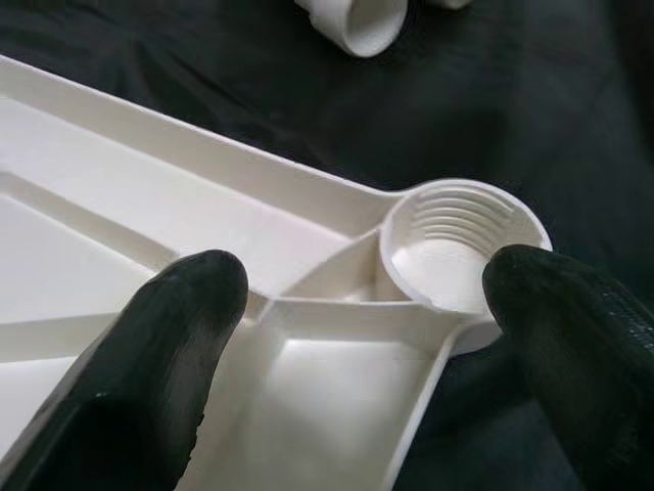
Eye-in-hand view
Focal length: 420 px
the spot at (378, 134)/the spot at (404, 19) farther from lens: the spot at (404, 19)
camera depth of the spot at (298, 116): 21.6 cm
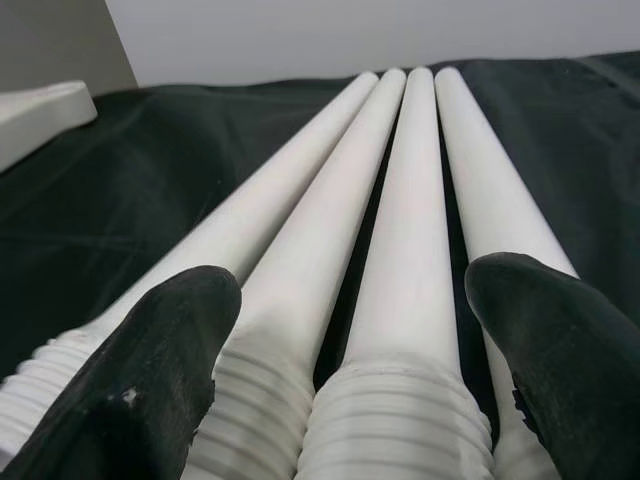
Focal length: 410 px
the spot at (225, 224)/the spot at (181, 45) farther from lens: the spot at (181, 45)
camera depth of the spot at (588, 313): 6.6 cm
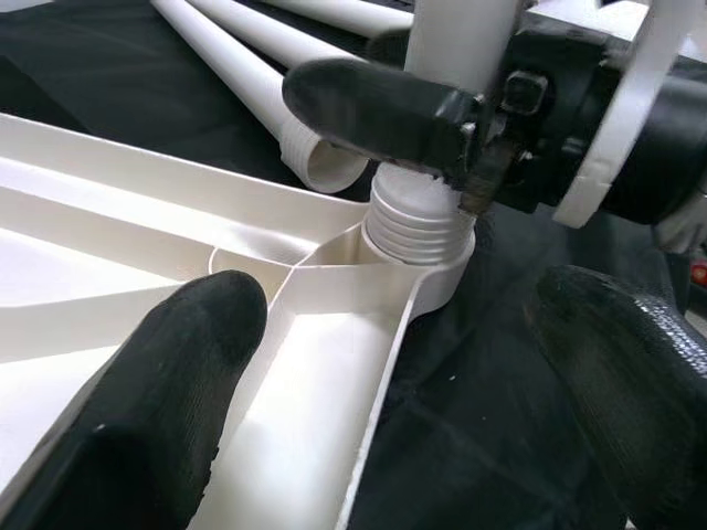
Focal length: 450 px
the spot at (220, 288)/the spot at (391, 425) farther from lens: the spot at (391, 425)
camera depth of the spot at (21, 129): 25.8 cm
